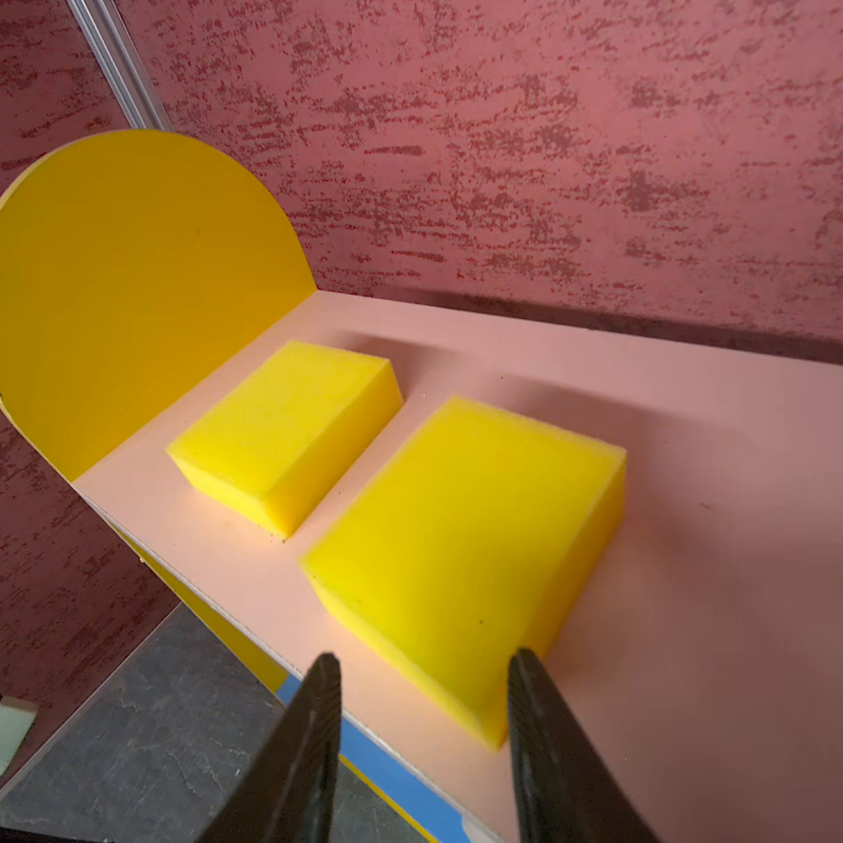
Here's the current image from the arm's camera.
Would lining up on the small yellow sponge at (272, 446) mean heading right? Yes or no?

No

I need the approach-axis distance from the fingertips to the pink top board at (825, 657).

Approx. 2.2 centimetres

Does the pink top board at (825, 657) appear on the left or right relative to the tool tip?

Right

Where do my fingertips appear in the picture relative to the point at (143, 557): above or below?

Below

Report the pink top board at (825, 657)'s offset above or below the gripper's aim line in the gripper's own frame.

Down: 2.4 centimetres

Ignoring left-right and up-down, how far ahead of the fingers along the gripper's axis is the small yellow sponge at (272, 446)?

Approx. 11.1 centimetres

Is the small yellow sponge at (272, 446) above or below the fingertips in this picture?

Above

